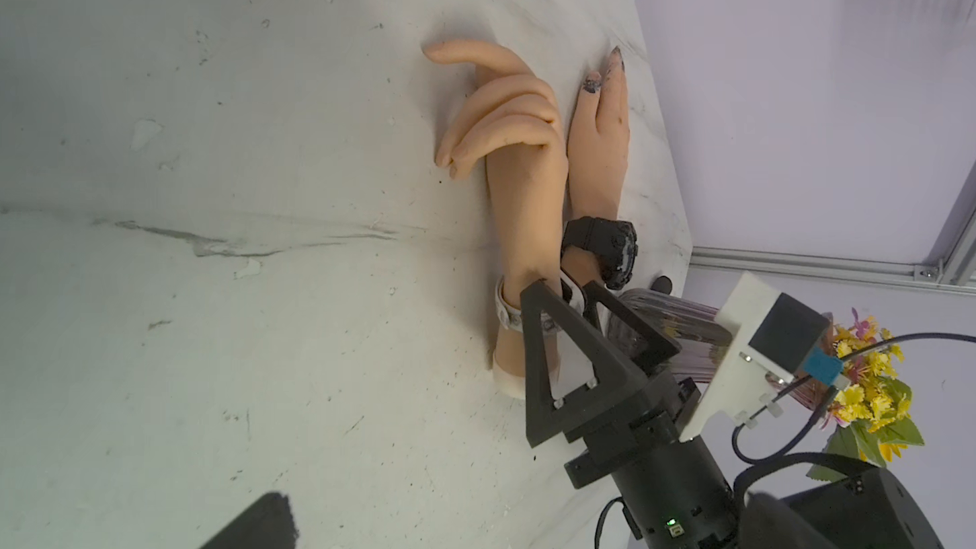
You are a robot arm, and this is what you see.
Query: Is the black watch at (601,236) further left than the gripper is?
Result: Nope
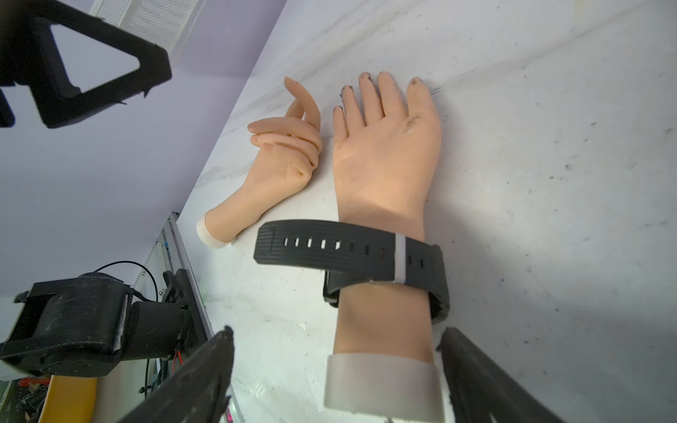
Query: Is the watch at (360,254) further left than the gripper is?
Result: Nope
